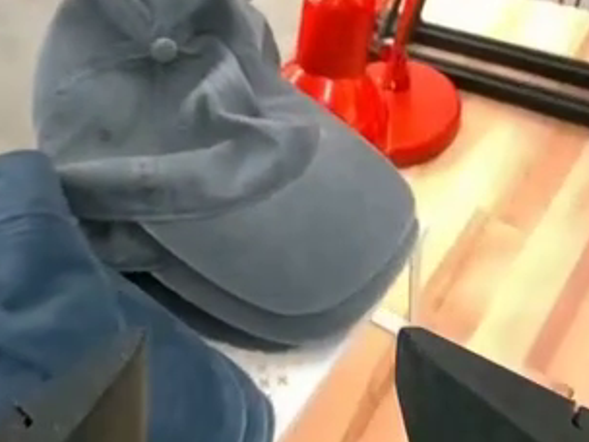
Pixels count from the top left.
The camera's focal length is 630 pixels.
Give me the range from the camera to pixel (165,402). About 12.5 inches.
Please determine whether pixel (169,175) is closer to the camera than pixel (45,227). No.
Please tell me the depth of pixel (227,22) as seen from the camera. About 15.1 inches.
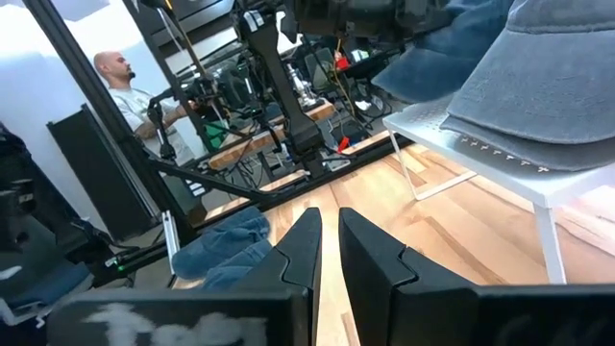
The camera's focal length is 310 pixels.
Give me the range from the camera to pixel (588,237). About 13.4 inches.
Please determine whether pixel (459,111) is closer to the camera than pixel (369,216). Yes.
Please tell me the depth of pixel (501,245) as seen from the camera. About 14.9 inches.
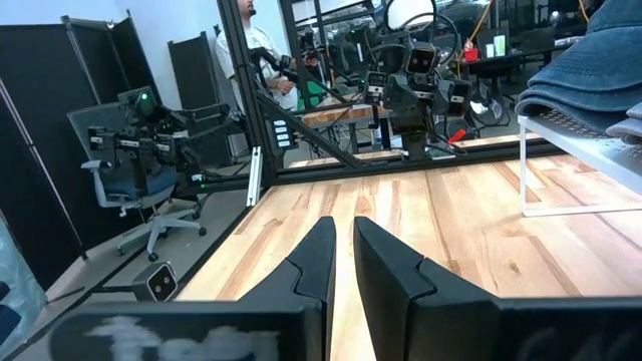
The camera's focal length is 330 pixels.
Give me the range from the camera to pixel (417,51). About 22.4 inches.
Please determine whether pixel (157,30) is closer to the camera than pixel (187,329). No.
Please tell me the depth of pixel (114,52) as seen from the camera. About 112.5 inches.
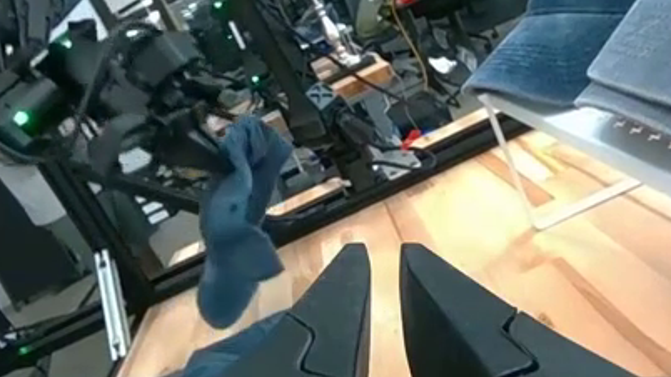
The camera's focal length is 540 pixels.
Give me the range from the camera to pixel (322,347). About 2.6 inches.
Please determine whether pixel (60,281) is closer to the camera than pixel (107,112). No.
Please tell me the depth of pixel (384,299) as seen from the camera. About 21.7 inches.
